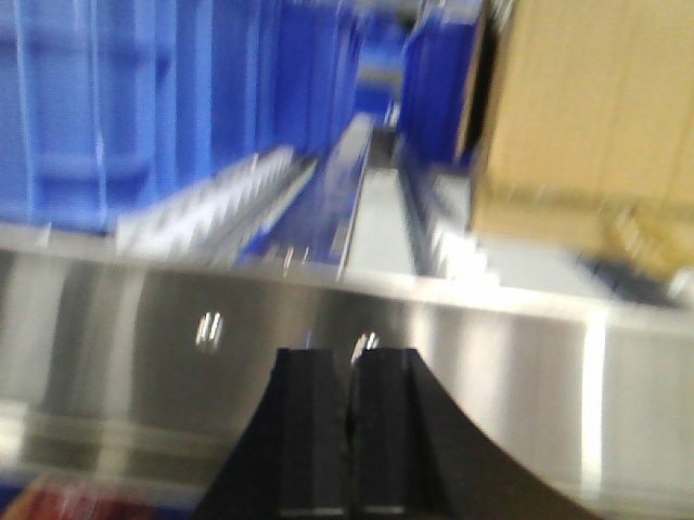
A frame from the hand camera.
Q: Please compute the straight-line distance between the point at (x=624, y=367) and the point at (x=598, y=385). In inches, please.
A: 0.5in.
Q: Tell me the distance between the camera and the point at (x=47, y=198). In inches, please.
A: 9.7in.
Q: Estimate depth: the point at (x=624, y=367). In inches, please.
A: 7.9in.
Q: How much distance separates the camera from the point at (x=587, y=86) in inches?
A: 12.3in.
